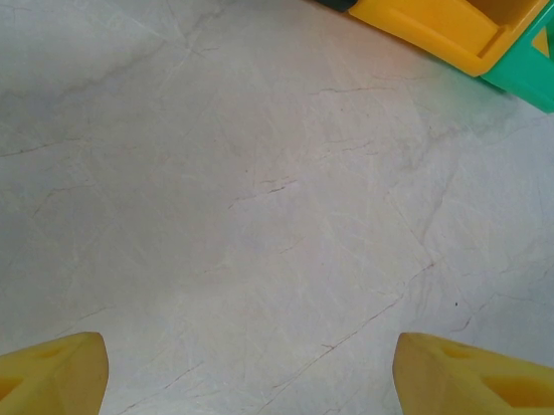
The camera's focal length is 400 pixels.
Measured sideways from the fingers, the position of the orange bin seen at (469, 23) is 11.9 cm right.
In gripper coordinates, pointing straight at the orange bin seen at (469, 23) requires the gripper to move up.
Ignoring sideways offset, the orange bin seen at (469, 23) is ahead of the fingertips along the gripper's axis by 16.4 cm.
